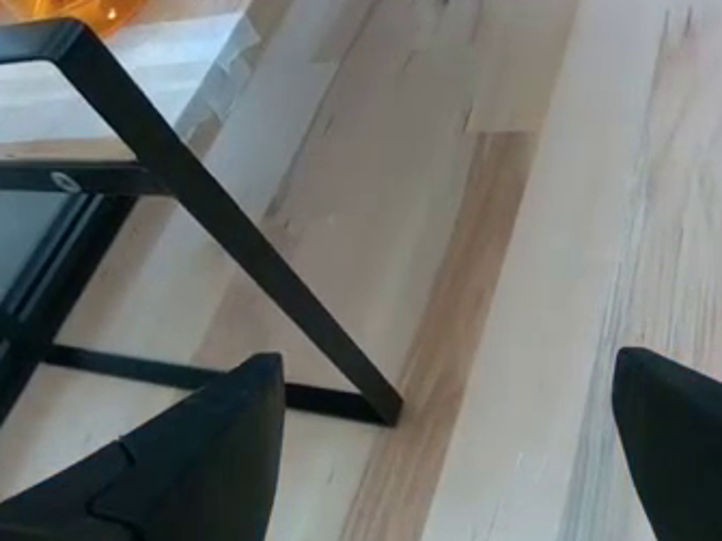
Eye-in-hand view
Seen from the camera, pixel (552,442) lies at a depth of 23 cm.
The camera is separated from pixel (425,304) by 29 cm.
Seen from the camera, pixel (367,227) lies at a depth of 32 cm.
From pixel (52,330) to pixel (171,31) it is 23 cm.
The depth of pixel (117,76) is 14 cm.
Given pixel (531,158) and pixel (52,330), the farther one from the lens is pixel (52,330).
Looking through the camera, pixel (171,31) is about 19 cm away.
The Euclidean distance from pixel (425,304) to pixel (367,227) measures 6 cm.
